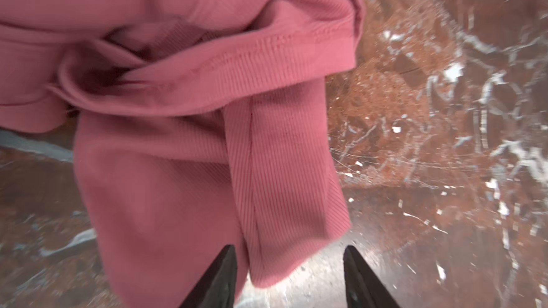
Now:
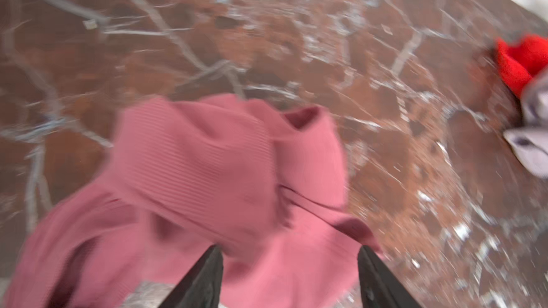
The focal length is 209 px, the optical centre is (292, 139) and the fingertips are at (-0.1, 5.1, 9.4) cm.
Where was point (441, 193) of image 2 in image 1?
[416, 27]
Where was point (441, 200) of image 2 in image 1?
[417, 36]
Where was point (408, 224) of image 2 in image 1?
[376, 79]
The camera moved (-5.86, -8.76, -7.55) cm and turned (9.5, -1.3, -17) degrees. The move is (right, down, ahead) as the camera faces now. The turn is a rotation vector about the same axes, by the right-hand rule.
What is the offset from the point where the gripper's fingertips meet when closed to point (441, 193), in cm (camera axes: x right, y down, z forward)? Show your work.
Match in image 1: (416, 27)
Lens distortion: small, but non-square pixels can throw off triangulation
Depth ~ 26.1 cm
Right of the camera ~ 18.7 cm
Down from the camera ~ 6.3 cm
Offset = (right, down, depth) - fingertips = (18.7, 6.3, 26.1) - (-0.1, 5.1, 9.4) = (18.8, 1.2, 16.7) cm
Would the fingertips close on that exact spot? no
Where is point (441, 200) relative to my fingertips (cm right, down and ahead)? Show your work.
Match in image 1: (417, 36)
Lens distortion: small, but non-square pixels can throw off triangulation
Depth ~ 26.0 cm
Right of the camera ~ 18.5 cm
Down from the camera ~ 7.0 cm
Offset = (right, down, depth) - fingertips = (18.5, 7.0, 26.0) - (-0.1, 5.1, 9.4) = (18.6, 1.9, 16.6) cm
Would the fingertips close on that exact spot? no
